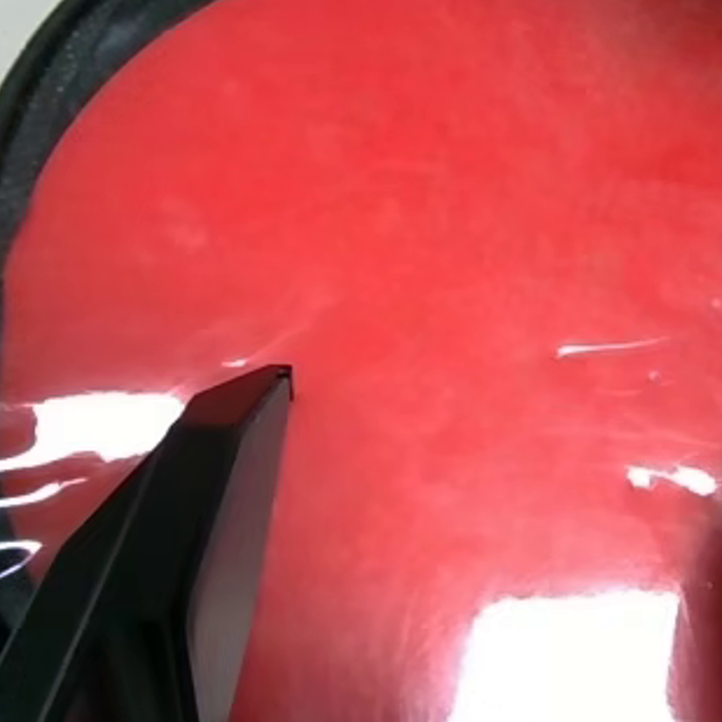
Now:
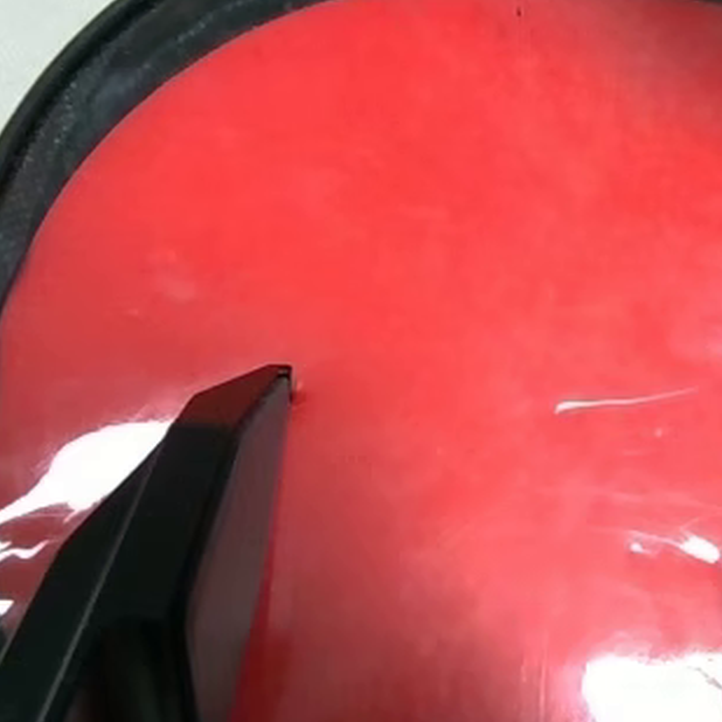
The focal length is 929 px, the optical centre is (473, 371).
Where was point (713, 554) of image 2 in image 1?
[707, 487]
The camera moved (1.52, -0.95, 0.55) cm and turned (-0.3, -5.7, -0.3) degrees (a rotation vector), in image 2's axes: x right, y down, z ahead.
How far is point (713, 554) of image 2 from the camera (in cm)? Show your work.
In image 1: (707, 487)
Lens distortion: small
With the camera's turn undone = (707, 487) rotated by (0.3, 5.7, 0.3) degrees = (807, 487)
Shift in x = 807 − 713 = 94 px
Pixels from centre = 807 − 473 = 334 px
Depth = (focal length × move right − pixels from centre × move ahead) / shift = (929 × 1.52 − 334 × 0.55) / 94 = (1412.08 − 183.7) / 94 = 1228.38 / 94 = 13.1 cm
